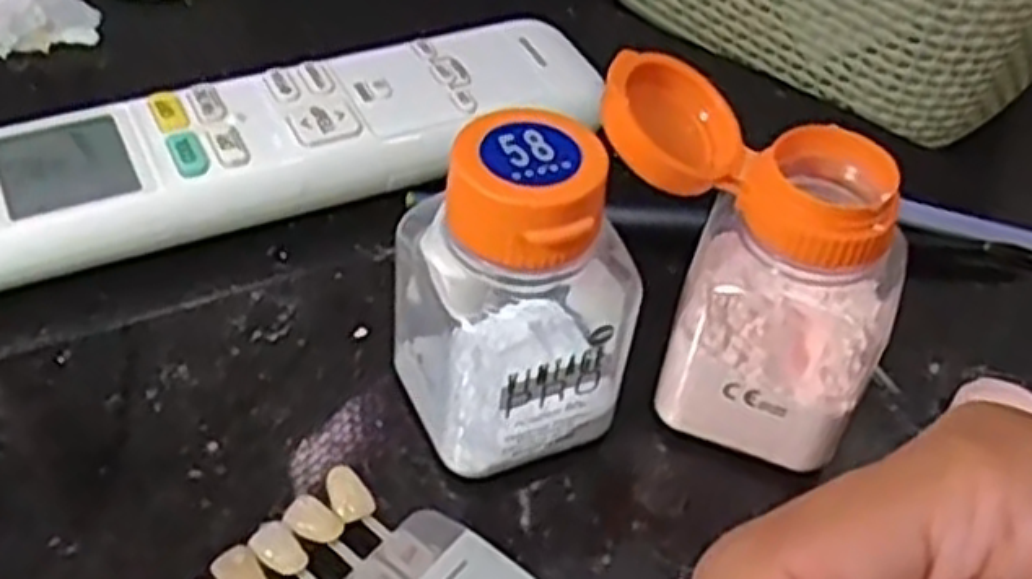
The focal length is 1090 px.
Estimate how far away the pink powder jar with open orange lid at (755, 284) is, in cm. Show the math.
Edges: (688, 64), (690, 436)
Actual size: about 7.8 cm
Size in the image = sqrt((690 - 688)^2 + (436 - 64)^2) = 372 px
Depth = focal length * actual size / size in the image = 1090 * 7.8 / 372 = 22.9 cm
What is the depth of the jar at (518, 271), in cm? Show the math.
Edges: (511, 109), (511, 469)
Actual size: about 7.3 cm
Size in the image = 469 - 109 = 360 px
Depth = focal length * actual size / size in the image = 1090 * 7.3 / 360 = 22.1 cm
